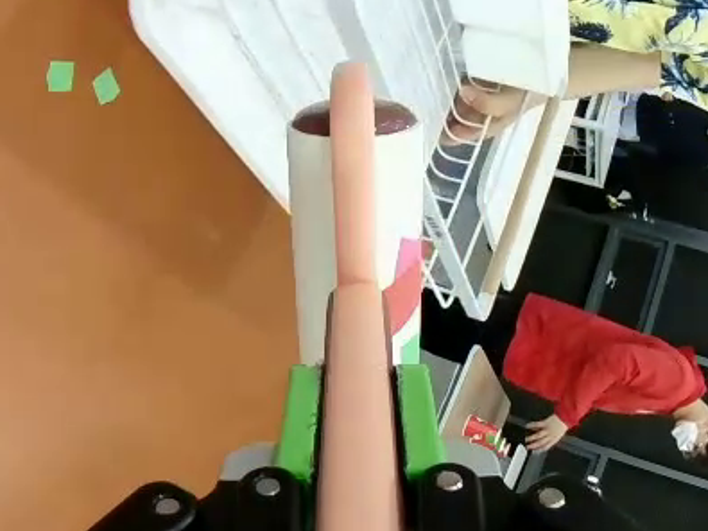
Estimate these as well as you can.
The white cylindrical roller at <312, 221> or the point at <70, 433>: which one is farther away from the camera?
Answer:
The point at <70, 433>
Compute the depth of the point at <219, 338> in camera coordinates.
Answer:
64.1 centimeters
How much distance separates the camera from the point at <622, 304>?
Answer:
474.0 centimeters
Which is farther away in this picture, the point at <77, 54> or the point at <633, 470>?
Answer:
The point at <633, 470>
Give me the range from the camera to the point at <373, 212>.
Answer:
16.2 centimeters
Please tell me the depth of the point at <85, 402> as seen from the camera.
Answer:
49.3 centimeters
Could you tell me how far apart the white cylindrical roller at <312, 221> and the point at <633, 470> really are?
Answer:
460.3 centimeters
